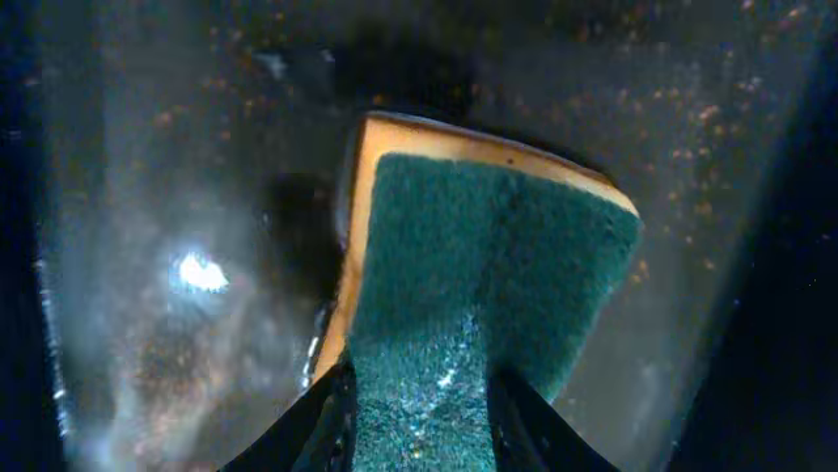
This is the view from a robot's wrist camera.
(1) Report the horizontal and vertical correction that brings the gripper in line with the green sponge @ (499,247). Use cm. Answer in a sentence.
Solution: Lining up the fingers on the green sponge means moving them 1.5 centimeters to the right and 3.7 centimeters up.
